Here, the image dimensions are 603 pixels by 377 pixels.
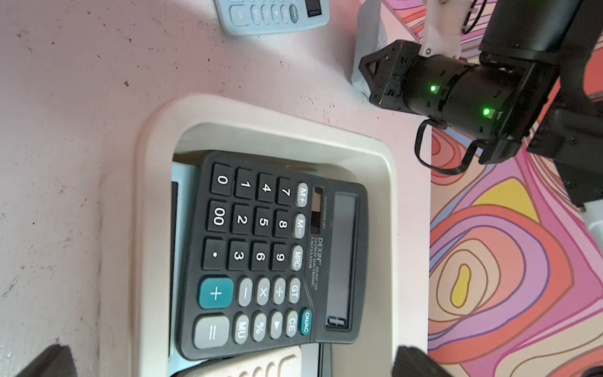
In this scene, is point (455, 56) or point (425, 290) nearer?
point (455, 56)

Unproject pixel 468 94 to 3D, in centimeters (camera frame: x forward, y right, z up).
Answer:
(31.0, 14.7, 8.0)

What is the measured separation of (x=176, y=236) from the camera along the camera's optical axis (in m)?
0.170

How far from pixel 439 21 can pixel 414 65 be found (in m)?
0.049

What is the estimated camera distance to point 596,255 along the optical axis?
651 mm

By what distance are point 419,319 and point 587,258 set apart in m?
0.306

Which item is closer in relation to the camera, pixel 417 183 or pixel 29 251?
pixel 29 251

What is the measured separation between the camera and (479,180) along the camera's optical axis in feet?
2.557

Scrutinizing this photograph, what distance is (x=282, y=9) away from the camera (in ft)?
1.137

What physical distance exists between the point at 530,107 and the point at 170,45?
307 mm

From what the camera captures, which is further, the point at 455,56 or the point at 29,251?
the point at 455,56

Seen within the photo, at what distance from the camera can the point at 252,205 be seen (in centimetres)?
20.2

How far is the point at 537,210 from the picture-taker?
0.710 meters

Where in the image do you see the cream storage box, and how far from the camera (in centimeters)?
(141, 254), 10.4 centimeters

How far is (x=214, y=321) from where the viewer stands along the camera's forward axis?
177mm

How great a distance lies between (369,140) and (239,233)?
116mm

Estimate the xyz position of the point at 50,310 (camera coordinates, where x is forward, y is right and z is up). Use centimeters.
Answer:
(18.5, -17.4, -8.0)

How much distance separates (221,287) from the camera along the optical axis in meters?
0.181
